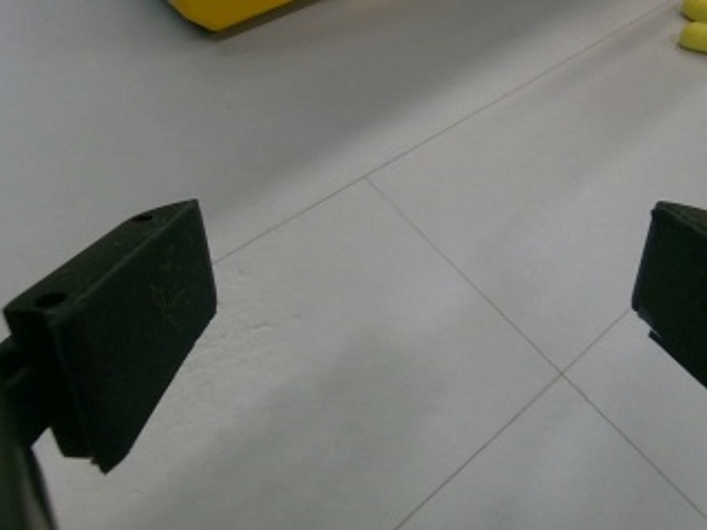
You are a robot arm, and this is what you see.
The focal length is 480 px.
By what amount is the spot at x=597, y=67 deeper than the spot at x=62, y=380?
The spot at x=597, y=67 is farther by 5.3 inches.

What distance is the spot at x=38, y=69 from the camera at?
Depth: 7.7 inches.

I need the actual distance from the spot at x=62, y=380 to the spot at x=38, y=69, not the on-screen one.
About 7.2 inches.

Identify the one closer to the camera: the spot at x=584, y=69 or the spot at x=427, y=429.
Pretty sure it's the spot at x=427, y=429.

Distance of the spot at x=509, y=323 from camera < 4 inches? (Y/N)
N

Could you estimate how far the spot at x=407, y=431 is from the camera?
Somewhere near 4.8 inches.

